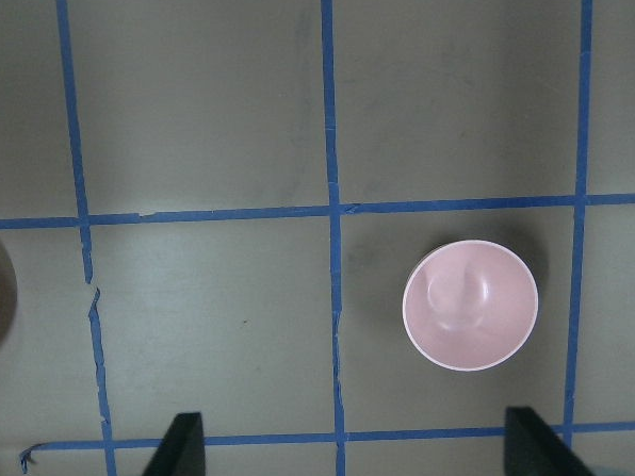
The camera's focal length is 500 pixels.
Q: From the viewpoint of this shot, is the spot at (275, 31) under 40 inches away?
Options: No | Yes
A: Yes
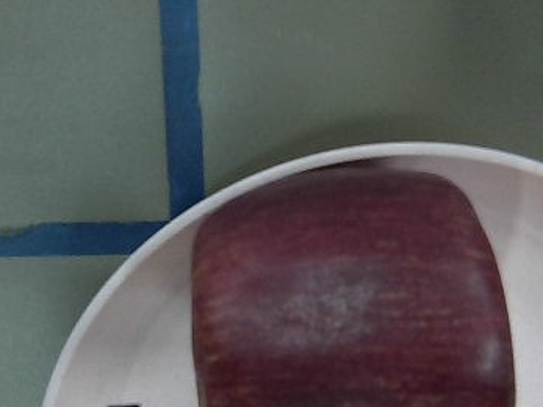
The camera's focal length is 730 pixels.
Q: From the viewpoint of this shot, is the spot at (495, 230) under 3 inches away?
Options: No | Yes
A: No
